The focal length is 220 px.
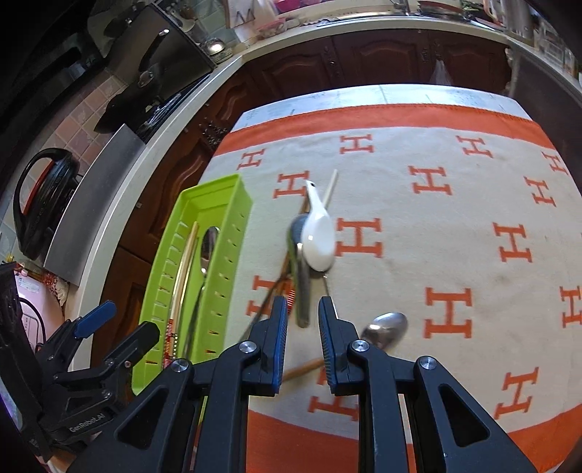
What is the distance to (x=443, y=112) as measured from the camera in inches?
10.16

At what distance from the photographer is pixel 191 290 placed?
0.267 metres

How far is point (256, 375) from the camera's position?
68mm

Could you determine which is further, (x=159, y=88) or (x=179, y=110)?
(x=159, y=88)

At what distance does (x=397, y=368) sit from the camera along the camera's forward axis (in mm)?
69

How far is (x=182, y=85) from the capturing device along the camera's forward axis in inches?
25.57

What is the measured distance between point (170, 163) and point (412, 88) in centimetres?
55.9

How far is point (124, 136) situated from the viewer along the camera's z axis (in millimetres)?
335

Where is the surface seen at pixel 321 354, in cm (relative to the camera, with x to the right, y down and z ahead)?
(1.8, 9.3, 18.4)

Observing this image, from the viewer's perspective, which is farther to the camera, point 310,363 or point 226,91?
point 226,91

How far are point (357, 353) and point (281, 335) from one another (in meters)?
0.033

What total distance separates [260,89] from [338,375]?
40.53 inches

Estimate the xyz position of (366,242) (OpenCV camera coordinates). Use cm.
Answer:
(6.5, -0.8, 21.7)

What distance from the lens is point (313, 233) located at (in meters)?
0.207

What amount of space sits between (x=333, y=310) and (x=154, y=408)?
0.295 ft

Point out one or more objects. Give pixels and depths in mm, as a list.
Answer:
- cloth [455,233]: 185 mm
- white spoon [318,233]: 206 mm
- metal spoon [302,284]: 205 mm

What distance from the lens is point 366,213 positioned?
0.231 meters

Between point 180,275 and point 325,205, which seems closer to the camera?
point 325,205
